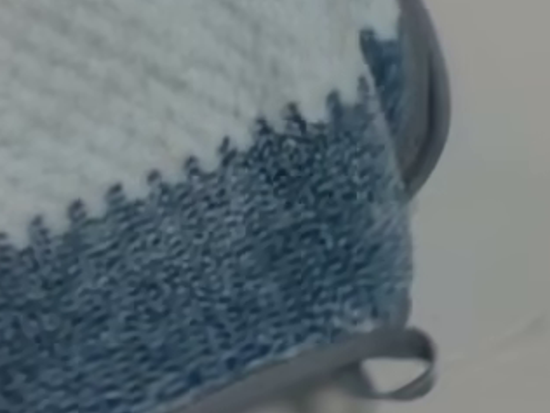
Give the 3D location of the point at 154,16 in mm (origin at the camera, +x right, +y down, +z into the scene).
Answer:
(-23, -36, 203)

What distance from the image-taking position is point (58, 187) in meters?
0.205

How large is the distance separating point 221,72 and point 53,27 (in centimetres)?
3.3

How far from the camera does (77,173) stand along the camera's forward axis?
0.206 meters

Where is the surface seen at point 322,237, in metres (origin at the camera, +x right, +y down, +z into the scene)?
(0.010, 0.007, 0.219)

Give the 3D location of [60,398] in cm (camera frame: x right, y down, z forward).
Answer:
(-4.1, 3.7, 20.6)

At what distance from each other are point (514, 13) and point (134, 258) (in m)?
0.123

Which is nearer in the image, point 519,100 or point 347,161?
point 347,161

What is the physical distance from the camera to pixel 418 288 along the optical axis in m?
0.274

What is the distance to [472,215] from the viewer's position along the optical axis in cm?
27.7

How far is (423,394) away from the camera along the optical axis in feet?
0.918

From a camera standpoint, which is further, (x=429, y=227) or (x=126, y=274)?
(x=429, y=227)

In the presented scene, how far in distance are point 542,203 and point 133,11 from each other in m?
0.134

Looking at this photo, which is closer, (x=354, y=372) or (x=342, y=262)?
(x=342, y=262)

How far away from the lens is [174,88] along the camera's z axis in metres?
0.208

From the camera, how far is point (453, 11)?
265 millimetres

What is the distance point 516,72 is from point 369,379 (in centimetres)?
8.8

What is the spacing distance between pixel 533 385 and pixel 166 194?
0.135m

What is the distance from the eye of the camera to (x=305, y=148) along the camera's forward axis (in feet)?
0.707

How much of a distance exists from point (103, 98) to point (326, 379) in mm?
101

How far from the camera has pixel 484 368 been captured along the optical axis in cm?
28.6
